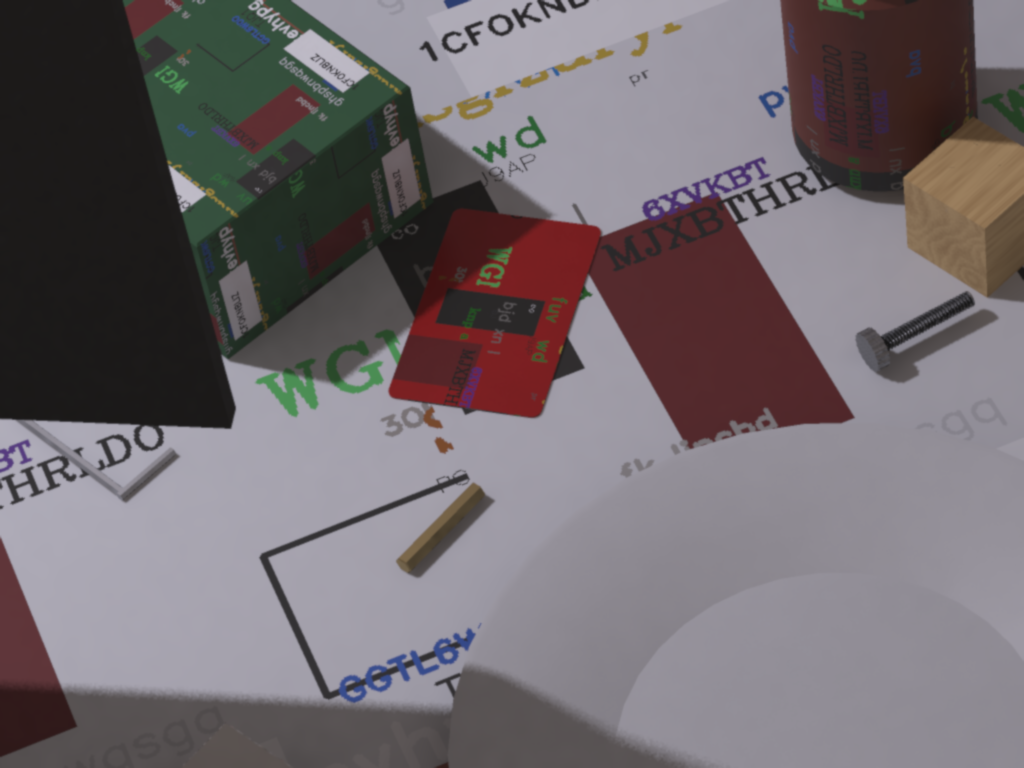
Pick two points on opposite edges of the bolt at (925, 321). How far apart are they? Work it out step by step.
Actual size ≈ 4.3 cm
Opposite edges: (861, 354), (973, 298)
Size in pixels = √((973 - 861)² + (354 - 298)²) = 125 px
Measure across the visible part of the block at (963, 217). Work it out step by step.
Actual size ≈ 5.3 cm
Opposite edges: (963, 125), (963, 282)
Size in pixels = 282 - 125 = 157 px
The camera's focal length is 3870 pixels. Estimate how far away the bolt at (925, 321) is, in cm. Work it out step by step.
Depth = focal length × actual size / size in pixels = 3870 × 4.3 / 125 = 133.1 cm
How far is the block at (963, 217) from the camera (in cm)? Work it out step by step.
Depth = focal length × actual size / size in pixels = 3870 × 5.3 / 157 = 130.6 cm
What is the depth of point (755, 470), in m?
1.255
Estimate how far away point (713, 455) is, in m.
1.258
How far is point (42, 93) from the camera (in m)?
1.056
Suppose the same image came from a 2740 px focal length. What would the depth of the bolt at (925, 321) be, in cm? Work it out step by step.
Depth = focal length × actual size / size in pixels = 2740 × 4.3 / 125 = 94.3 cm
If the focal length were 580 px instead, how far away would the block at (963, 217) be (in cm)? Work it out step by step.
Depth = focal length × actual size / size in pixels = 580 × 5.3 / 157 = 19.6 cm
